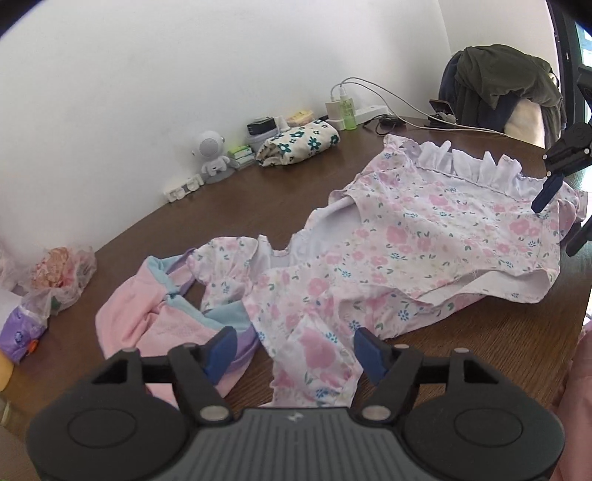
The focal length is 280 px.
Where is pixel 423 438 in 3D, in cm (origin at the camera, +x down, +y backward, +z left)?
(3.6, -4.6, -2.7)

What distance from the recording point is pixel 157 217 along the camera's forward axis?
602 mm

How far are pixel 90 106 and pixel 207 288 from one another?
0.598 meters

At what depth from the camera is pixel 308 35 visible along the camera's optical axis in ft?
2.051

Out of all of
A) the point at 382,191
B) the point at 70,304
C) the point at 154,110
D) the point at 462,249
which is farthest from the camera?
the point at 154,110

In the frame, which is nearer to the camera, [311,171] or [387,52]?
[311,171]

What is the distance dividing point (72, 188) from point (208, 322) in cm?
60.0

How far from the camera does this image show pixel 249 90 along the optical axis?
25.32 inches

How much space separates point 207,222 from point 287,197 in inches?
6.09

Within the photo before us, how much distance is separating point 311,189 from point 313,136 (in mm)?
175

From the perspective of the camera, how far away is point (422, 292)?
0.236m

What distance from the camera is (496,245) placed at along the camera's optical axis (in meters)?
0.242

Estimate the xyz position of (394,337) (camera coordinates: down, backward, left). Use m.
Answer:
(0.058, -0.215, -0.082)

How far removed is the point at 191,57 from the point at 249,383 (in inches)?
29.20

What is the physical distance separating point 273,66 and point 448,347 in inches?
31.68

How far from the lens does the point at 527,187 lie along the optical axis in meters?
0.299

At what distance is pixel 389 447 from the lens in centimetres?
4.5

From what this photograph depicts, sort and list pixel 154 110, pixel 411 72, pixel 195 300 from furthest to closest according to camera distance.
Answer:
pixel 411 72
pixel 154 110
pixel 195 300

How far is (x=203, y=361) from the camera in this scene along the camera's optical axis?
0.323 ft

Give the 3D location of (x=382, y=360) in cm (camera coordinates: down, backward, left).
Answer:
(3.7, -10.4, -3.5)

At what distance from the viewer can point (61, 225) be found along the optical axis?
52.1 centimetres

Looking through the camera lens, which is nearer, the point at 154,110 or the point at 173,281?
the point at 173,281

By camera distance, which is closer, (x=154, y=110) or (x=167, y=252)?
(x=167, y=252)
